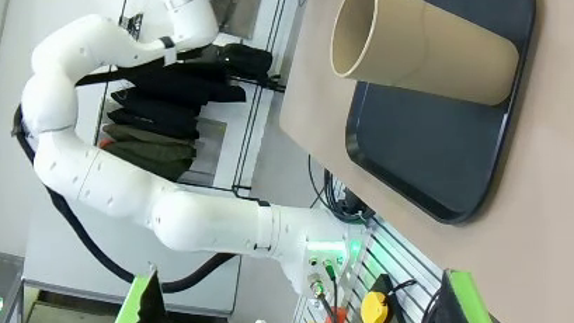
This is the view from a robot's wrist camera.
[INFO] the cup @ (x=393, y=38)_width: 0.073 m
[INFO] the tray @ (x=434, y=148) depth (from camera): 0.549 m
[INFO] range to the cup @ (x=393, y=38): 0.381 m
